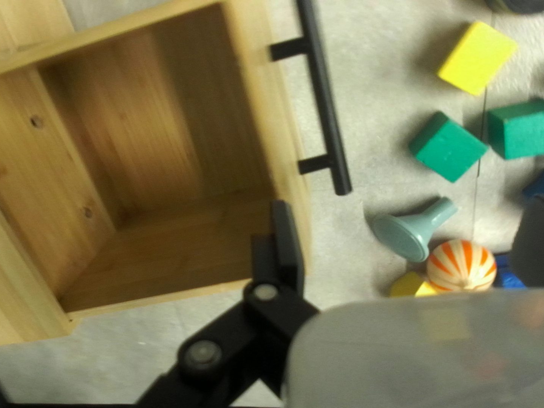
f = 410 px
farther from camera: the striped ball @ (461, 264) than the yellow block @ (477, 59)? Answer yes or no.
Yes
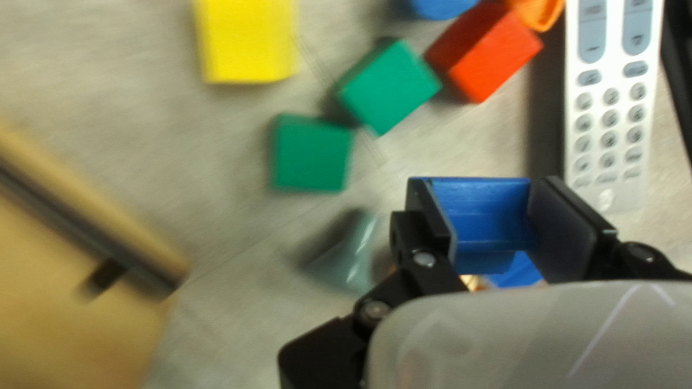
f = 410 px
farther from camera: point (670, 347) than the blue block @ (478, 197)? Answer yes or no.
No
